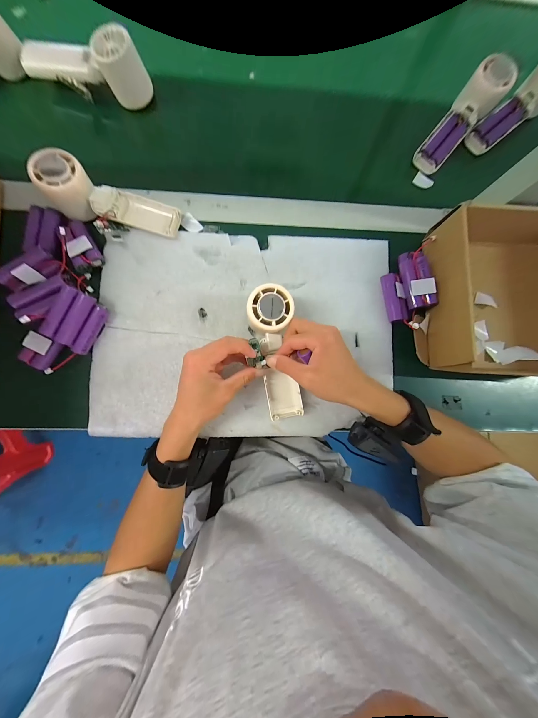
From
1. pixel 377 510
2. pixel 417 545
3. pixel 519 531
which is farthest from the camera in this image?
pixel 377 510

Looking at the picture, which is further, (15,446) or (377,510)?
(15,446)

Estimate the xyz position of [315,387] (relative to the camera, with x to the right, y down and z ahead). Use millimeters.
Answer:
(49, 31, 247)

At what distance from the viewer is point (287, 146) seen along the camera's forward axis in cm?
66.9

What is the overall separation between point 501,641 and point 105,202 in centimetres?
55.6

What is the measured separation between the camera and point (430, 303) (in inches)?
12.10

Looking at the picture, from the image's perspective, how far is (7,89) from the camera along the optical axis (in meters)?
0.35

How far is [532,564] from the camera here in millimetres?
174

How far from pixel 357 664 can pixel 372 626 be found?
2.6 cm

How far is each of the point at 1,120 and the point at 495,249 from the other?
0.81 metres

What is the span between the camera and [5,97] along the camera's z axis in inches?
13.91

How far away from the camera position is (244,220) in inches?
13.60

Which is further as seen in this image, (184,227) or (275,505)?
(184,227)

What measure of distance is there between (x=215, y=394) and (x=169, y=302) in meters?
0.15

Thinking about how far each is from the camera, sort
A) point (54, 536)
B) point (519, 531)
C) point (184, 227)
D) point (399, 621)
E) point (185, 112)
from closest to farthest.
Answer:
point (399, 621) < point (519, 531) < point (184, 227) < point (185, 112) < point (54, 536)

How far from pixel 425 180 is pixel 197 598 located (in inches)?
23.69

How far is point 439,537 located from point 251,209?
45.4 cm

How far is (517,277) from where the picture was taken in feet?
1.31

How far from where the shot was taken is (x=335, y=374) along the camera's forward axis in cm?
24.4

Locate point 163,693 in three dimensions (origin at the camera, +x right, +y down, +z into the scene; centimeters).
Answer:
(-7.0, 22.2, 15.3)

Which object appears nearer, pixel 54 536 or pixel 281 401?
pixel 281 401

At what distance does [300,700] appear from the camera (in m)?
0.13

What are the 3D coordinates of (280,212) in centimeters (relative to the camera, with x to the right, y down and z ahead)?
(1.8, -22.6, 35.5)
